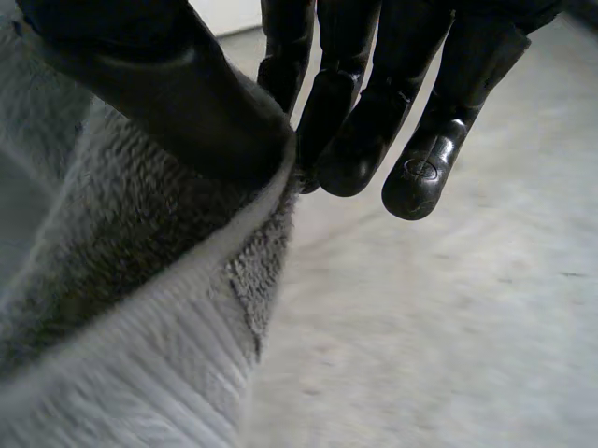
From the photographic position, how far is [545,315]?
60.3 cm

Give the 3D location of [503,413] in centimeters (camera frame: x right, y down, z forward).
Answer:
(29.6, 27.6, 51.9)

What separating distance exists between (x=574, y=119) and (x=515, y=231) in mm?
409

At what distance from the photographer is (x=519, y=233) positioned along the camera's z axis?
68.3cm

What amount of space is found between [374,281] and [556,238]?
376 mm

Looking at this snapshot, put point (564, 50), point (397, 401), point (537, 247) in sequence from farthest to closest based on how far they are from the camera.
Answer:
point (564, 50) → point (537, 247) → point (397, 401)

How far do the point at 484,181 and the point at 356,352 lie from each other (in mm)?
448

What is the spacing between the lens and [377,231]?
25.76 inches

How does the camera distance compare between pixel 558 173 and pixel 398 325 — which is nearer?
pixel 398 325

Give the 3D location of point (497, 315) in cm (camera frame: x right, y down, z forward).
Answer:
(32.9, 15.5, 59.5)

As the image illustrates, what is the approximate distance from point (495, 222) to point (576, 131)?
0.380m

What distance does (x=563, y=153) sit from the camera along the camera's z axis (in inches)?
31.66

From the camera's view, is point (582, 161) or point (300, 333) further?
point (582, 161)

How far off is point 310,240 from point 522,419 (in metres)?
0.404

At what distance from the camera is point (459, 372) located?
54.3 centimetres

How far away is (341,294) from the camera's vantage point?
1.921 feet

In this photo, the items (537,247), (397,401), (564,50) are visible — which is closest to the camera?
(397,401)

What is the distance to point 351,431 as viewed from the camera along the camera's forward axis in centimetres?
48.8

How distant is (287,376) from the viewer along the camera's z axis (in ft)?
1.689

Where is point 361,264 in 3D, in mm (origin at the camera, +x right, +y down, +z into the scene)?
(109, 73, 616)

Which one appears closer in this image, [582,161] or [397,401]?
[397,401]

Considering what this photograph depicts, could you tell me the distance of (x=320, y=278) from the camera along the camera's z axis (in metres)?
0.596

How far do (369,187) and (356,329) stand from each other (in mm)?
275
